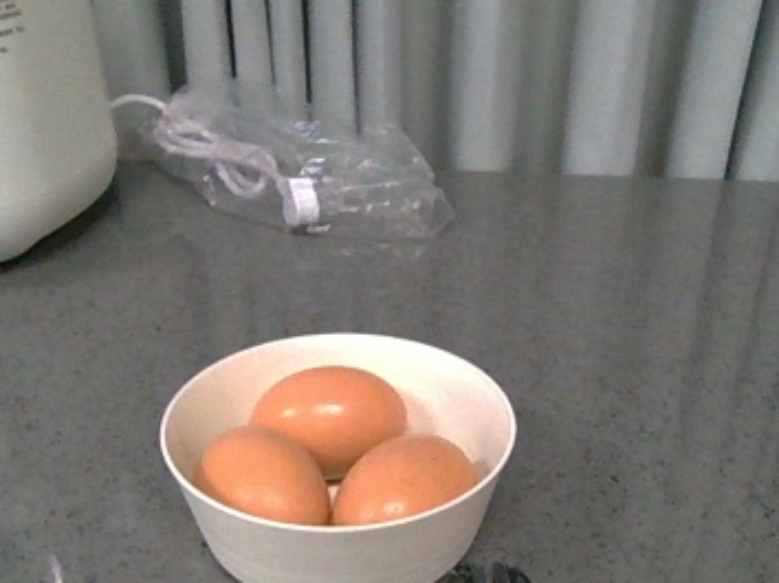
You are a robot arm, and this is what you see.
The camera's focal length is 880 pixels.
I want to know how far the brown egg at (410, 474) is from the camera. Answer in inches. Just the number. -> 11.0
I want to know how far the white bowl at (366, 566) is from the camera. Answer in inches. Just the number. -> 10.5
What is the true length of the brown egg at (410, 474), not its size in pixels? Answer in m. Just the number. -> 0.045
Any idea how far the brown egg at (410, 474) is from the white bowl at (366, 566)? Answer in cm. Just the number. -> 3.3
